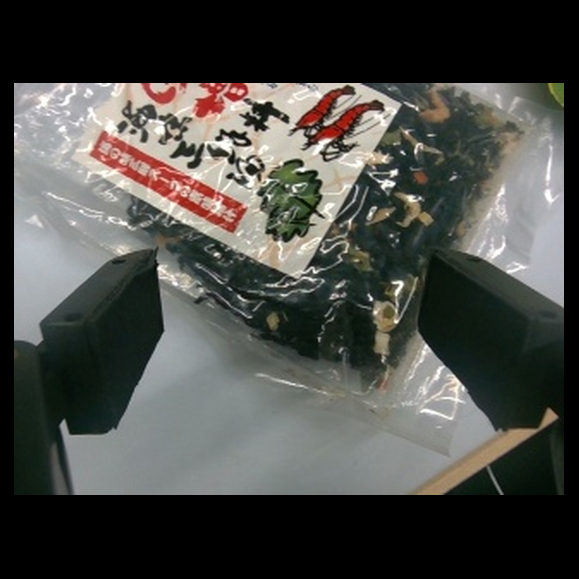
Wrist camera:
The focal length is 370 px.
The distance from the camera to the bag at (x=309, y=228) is 6 inches.
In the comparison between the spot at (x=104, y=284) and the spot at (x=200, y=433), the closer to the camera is the spot at (x=104, y=284).
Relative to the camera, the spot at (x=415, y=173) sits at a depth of 6 inches.
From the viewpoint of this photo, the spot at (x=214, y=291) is 6 inches away.
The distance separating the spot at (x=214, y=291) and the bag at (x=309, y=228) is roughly 2 inches.
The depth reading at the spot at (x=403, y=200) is 6 inches.
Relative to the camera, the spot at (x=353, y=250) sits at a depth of 6 inches.
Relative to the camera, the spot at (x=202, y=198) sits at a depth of 6 inches.
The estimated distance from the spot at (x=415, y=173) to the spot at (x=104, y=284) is 5 inches.
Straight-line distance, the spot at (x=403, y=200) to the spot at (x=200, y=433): 5 inches.
